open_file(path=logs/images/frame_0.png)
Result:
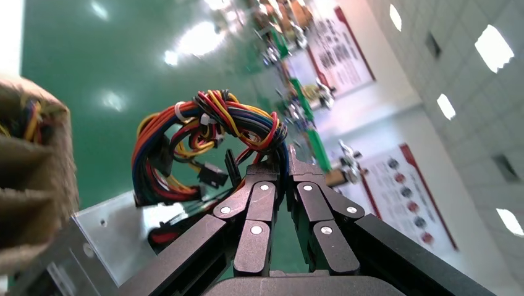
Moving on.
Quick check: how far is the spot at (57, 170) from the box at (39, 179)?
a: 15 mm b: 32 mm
b

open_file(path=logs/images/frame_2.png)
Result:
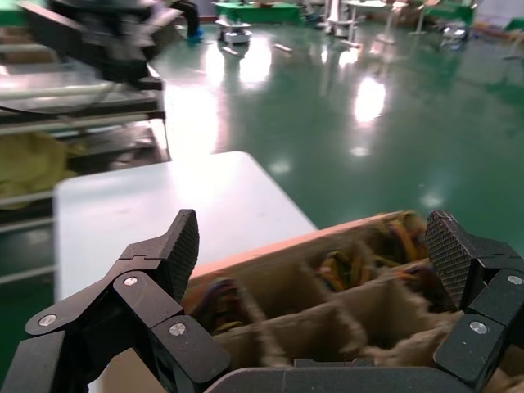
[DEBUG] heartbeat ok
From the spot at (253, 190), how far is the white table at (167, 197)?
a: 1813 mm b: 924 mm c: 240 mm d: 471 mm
c

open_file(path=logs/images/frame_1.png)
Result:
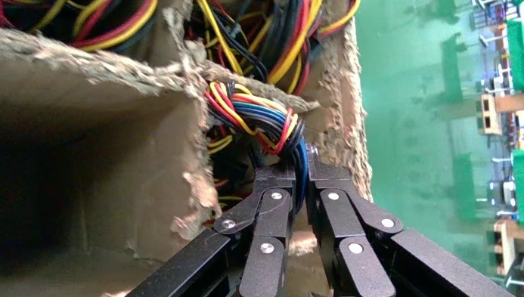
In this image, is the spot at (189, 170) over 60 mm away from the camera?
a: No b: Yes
b

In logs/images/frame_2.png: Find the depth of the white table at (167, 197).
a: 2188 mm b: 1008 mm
b

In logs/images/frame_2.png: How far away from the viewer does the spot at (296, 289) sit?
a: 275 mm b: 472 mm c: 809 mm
b

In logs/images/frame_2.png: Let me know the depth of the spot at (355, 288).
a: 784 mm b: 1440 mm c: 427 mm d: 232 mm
c

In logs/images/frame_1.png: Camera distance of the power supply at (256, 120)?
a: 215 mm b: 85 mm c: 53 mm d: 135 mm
d

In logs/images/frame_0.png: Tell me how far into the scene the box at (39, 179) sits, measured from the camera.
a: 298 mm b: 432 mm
b

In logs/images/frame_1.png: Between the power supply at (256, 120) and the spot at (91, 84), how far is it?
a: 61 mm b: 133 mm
a

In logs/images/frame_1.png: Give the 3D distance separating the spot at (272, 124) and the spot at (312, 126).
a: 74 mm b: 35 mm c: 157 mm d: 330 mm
a

